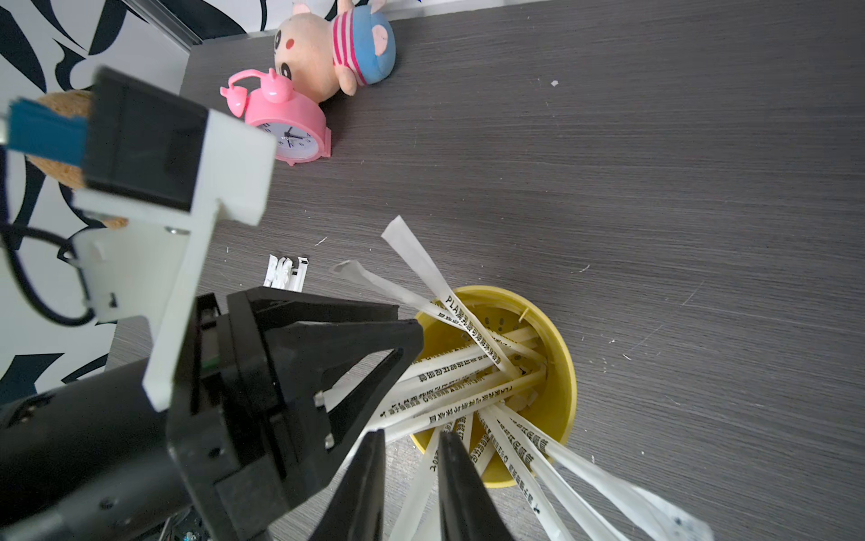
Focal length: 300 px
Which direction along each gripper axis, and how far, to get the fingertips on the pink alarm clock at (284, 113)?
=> Left: 165 millimeters, up: 84 millimeters and forward: 348 millimeters
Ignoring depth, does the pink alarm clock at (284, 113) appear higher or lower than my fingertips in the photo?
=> Higher
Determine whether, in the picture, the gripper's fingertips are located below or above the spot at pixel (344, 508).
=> Above
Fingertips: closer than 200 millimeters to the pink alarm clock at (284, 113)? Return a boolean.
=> False
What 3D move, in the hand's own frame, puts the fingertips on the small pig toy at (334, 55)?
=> Left: 109 millimeters, up: 147 millimeters and forward: 402 millimeters
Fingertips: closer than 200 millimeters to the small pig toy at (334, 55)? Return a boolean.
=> False
